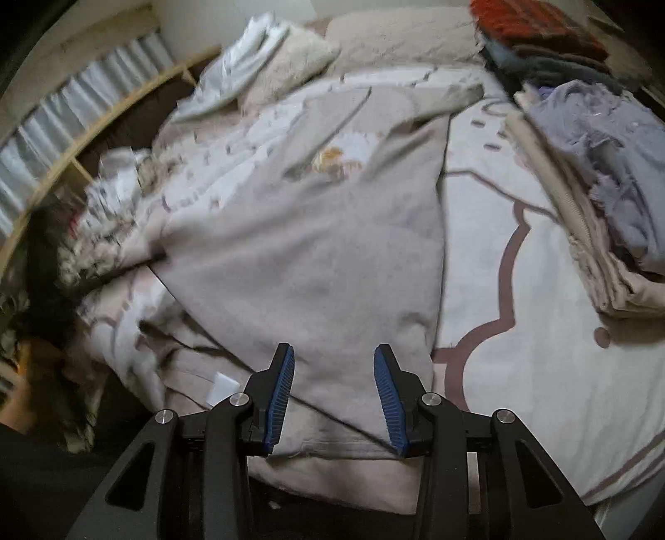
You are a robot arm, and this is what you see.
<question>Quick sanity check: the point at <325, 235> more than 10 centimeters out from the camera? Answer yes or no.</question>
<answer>Yes</answer>
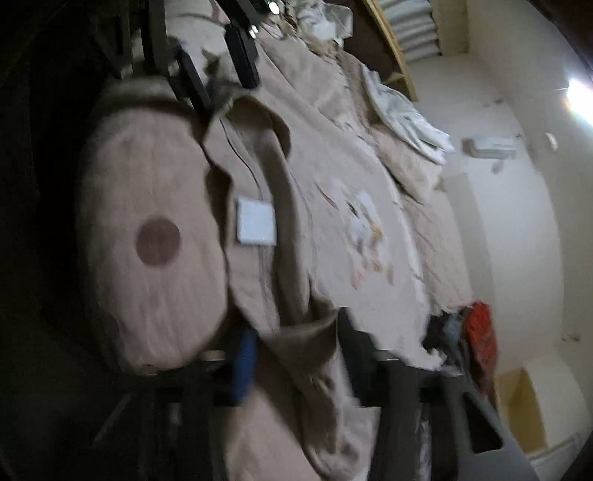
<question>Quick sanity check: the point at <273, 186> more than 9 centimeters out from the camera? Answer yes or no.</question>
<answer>Yes</answer>
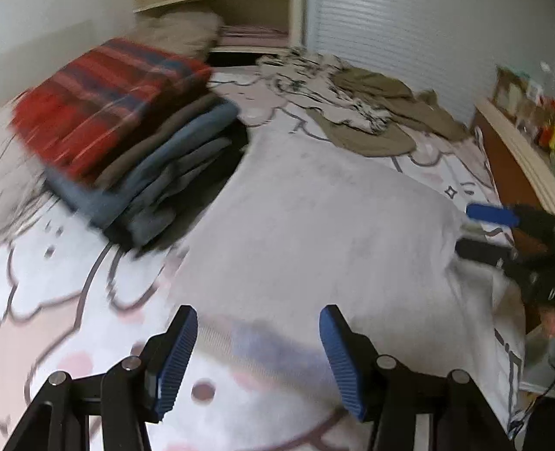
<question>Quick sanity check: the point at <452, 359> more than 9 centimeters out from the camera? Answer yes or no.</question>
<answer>Yes</answer>
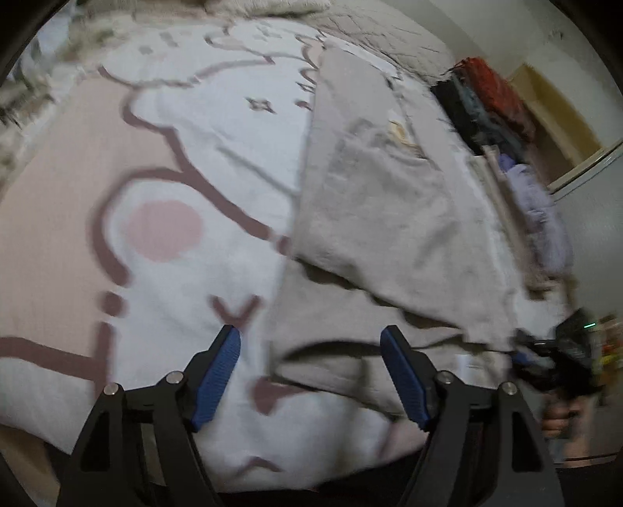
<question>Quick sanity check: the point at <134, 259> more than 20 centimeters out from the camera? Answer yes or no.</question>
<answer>No</answer>
